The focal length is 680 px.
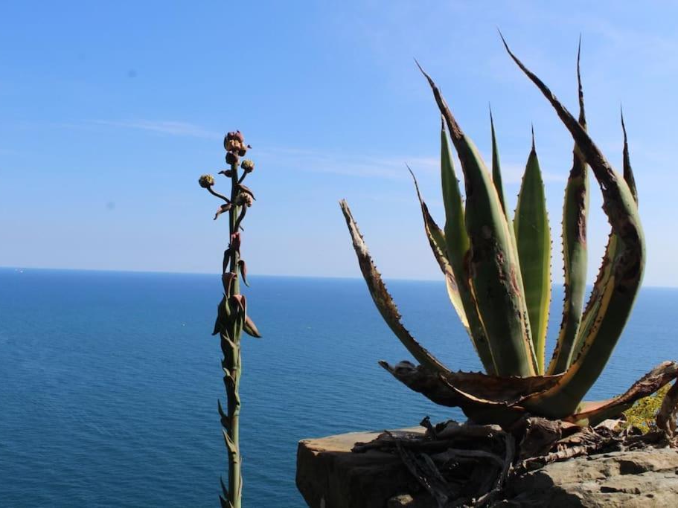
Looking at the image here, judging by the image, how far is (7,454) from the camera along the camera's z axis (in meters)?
32.8

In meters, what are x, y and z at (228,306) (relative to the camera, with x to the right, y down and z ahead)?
(-0.45, 0.21, 2.78)

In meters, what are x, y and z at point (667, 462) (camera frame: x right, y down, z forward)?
(1.32, 0.84, 2.74)

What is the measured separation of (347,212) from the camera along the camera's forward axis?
367cm

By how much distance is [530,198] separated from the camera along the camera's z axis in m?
3.66

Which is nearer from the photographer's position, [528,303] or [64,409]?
[528,303]

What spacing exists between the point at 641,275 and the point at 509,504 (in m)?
1.05

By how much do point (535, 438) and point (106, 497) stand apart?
28.3 m

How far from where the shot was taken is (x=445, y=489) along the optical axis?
9.53 ft

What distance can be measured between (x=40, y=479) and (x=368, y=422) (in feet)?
51.3

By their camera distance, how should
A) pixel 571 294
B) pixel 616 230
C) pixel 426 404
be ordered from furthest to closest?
pixel 426 404
pixel 571 294
pixel 616 230

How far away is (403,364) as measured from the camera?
3.13 metres

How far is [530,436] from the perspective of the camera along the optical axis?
297cm

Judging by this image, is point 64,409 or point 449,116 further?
point 64,409

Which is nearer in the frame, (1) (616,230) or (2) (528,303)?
(1) (616,230)

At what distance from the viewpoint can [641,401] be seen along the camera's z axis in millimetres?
8394

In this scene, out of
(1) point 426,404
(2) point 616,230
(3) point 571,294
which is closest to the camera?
(2) point 616,230

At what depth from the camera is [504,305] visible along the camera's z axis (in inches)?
120

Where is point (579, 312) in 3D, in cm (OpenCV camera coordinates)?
(121, 29, 341)

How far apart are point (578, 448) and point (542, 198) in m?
1.33

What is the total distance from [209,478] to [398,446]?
2889cm

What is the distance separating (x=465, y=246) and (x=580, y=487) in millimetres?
1240

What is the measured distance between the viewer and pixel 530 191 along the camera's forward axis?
3.66 m
